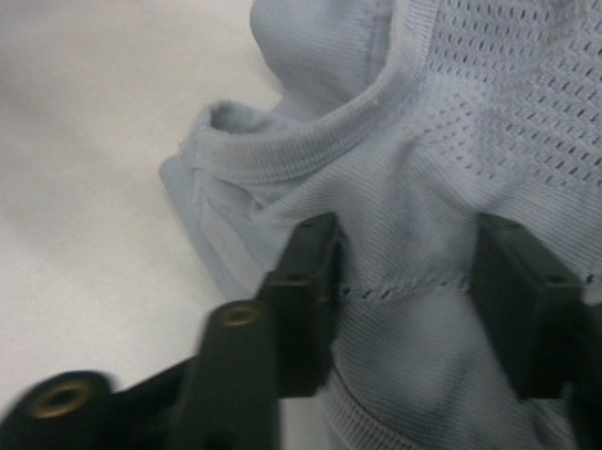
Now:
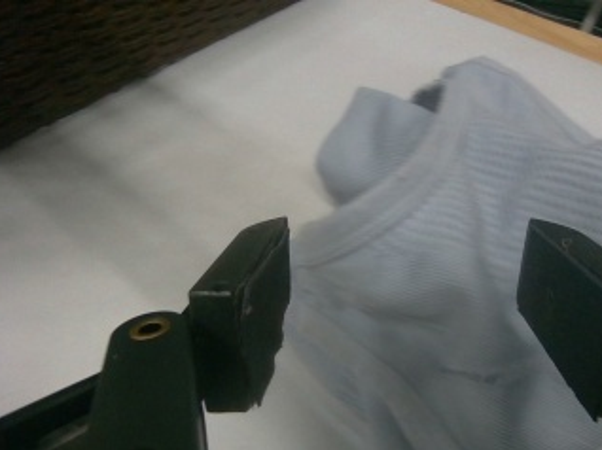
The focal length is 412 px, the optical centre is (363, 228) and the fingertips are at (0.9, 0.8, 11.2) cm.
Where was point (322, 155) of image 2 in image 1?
[258, 10]
